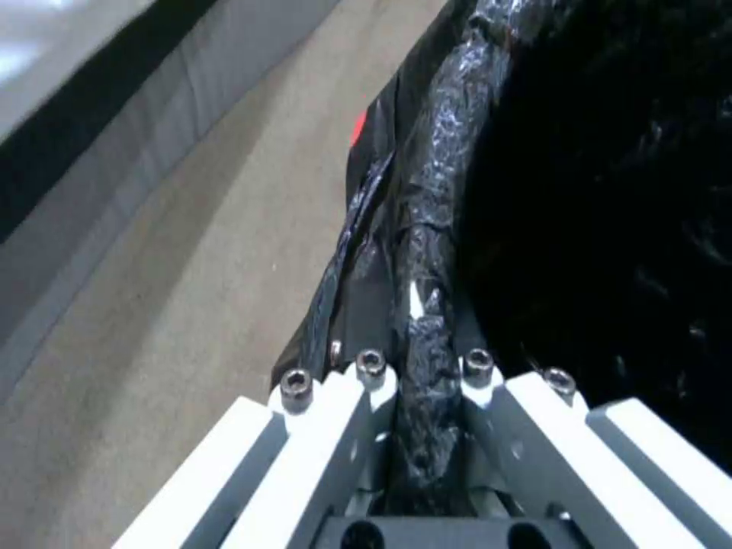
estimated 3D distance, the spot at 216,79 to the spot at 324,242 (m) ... 0.342
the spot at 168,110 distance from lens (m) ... 0.639
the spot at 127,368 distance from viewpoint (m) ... 0.495
